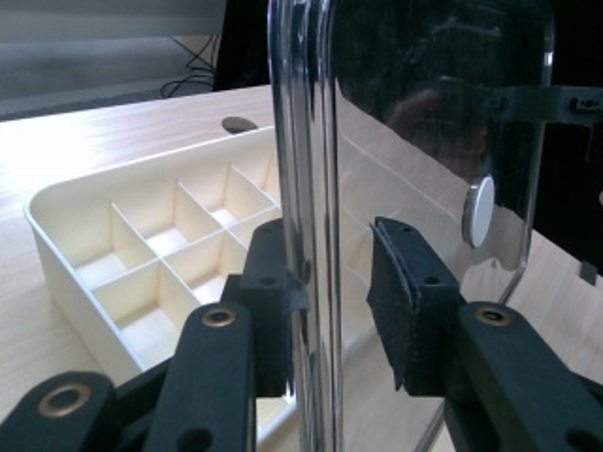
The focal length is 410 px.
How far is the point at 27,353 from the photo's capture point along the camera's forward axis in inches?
9.69

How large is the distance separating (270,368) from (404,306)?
28 mm

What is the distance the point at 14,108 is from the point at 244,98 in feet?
4.078

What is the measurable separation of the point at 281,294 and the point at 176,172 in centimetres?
27.2

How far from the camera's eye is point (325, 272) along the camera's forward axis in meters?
0.077

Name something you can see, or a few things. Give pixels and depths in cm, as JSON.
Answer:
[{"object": "tray", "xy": [55, 202], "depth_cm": 25.6}]

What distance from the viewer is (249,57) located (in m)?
1.355

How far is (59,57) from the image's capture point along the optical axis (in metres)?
1.693

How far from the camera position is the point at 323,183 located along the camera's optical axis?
0.073m

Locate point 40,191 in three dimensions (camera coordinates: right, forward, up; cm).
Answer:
(-15.8, 24.2, 2.1)

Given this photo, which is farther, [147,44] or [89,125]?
[147,44]

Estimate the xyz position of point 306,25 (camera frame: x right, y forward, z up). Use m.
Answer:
(0.001, 0.066, 0.033)

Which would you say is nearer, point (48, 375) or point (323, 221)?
point (323, 221)

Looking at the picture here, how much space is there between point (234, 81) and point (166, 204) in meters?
1.174

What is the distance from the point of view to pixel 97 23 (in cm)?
132.6

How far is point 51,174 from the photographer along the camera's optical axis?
359 mm

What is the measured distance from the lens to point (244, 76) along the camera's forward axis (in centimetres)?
138.8

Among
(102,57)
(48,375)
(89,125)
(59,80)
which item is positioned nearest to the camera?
(48,375)
